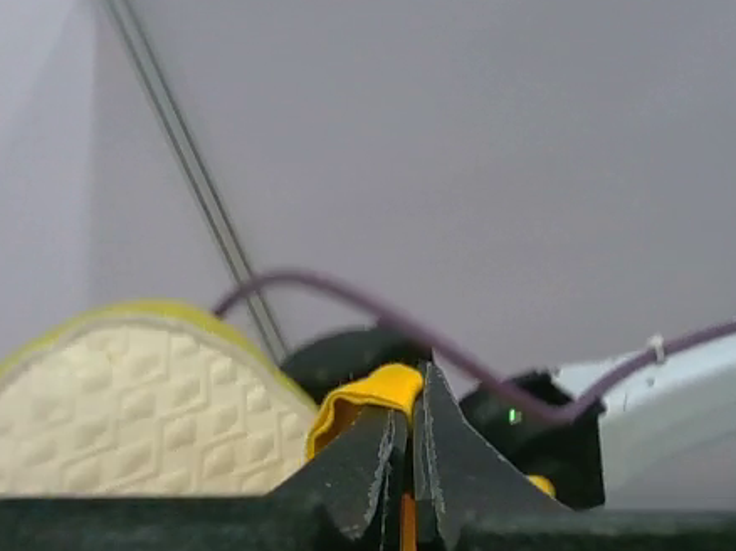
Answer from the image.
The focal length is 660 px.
**Compute the depth of pixel (310, 304) in camera coordinates.
a) 1.73 m
b) 1.02 m
c) 0.60 m**
b) 1.02 m

**Find the distance between pixel (735, 83) and pixel (647, 409).
a) 0.21 m
b) 0.46 m
c) 0.05 m
d) 0.10 m**
b) 0.46 m

**Tell me if pixel (735, 83) is nearer to the camera than 1 m.
a) No
b) Yes**
b) Yes

**distance pixel (143, 20) and pixel (632, 309)
a) 0.74 m
b) 0.39 m**
a) 0.74 m

**What is the true 3D distance from pixel (121, 291) to pixel (565, 79)?
a) 0.41 m
b) 0.59 m**
b) 0.59 m

